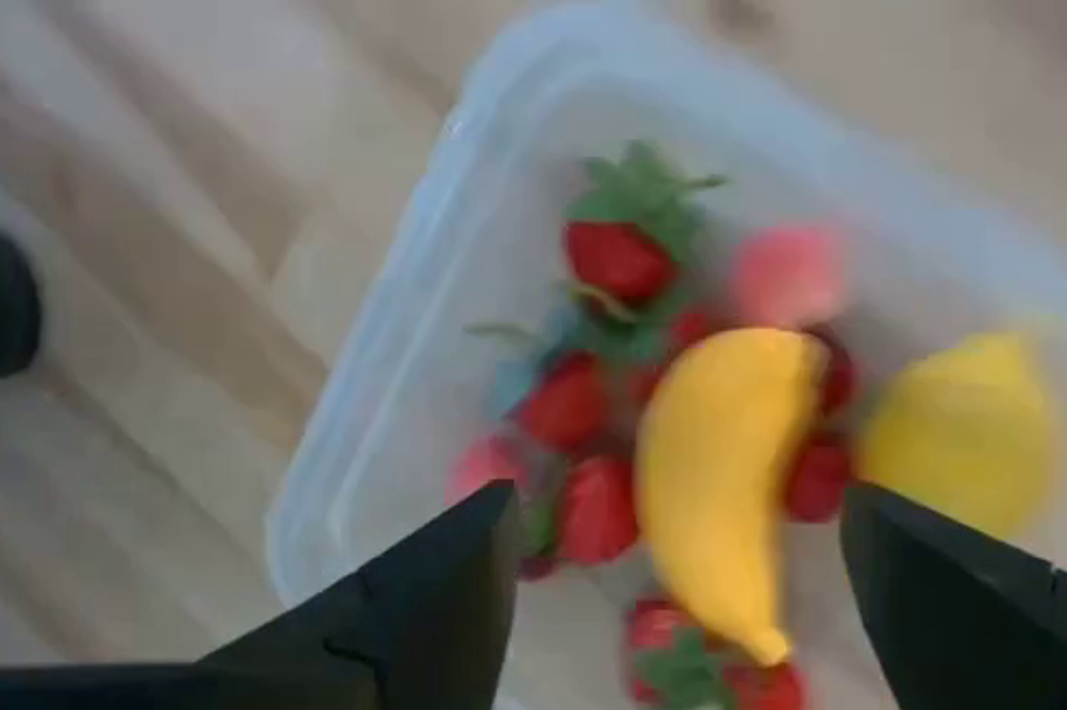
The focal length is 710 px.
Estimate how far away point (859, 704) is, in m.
0.219
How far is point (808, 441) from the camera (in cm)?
19.2
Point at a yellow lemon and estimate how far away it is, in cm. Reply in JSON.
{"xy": [963, 436], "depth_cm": 17.4}
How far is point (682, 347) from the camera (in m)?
0.193
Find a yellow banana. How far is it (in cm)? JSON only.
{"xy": [717, 480], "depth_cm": 18.1}
